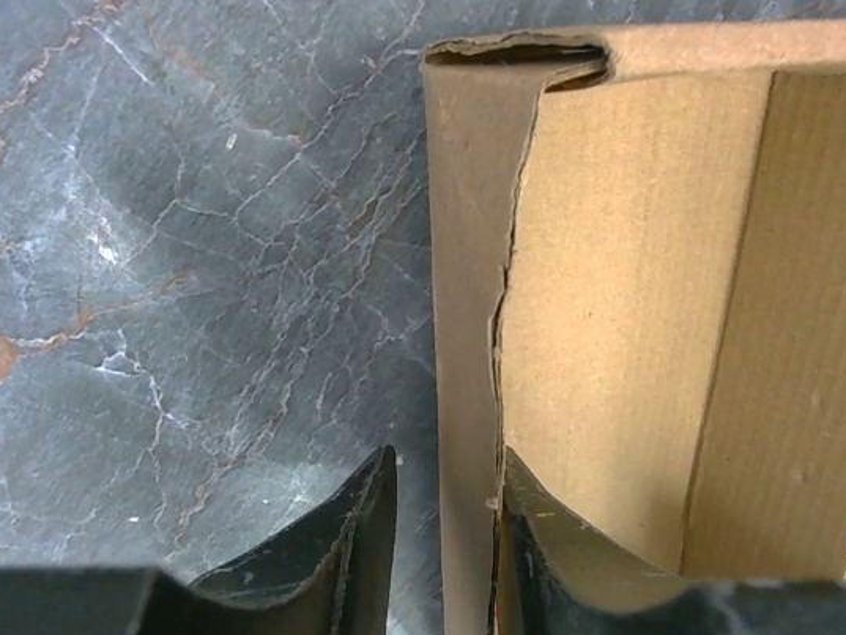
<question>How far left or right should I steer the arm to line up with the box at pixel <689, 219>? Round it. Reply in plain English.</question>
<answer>Estimate: 0.06 meters right.</answer>
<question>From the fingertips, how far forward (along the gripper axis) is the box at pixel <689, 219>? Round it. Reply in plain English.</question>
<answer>Estimated 0.05 meters.</answer>
